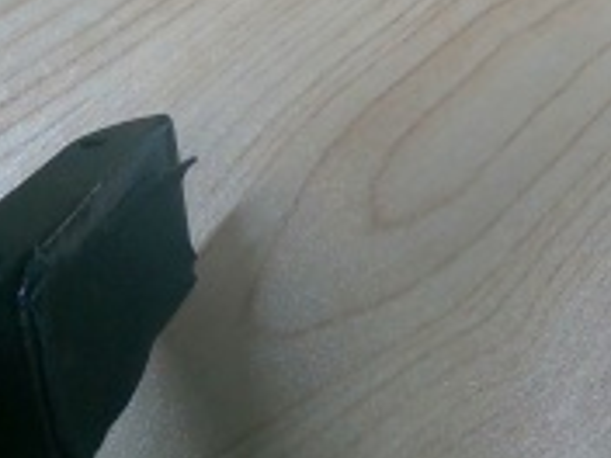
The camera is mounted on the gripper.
how about the spot at pixel (303,126), is it farther than 9 inches from the camera
True or false? False
In three-dimensional space, how far apart are the spot at pixel (512,293) and the spot at pixel (300,12)? (in inches) Write numbers in words. Two inches
The spot at pixel (512,293) — depth? (in inches) Write numbers in words. Four inches
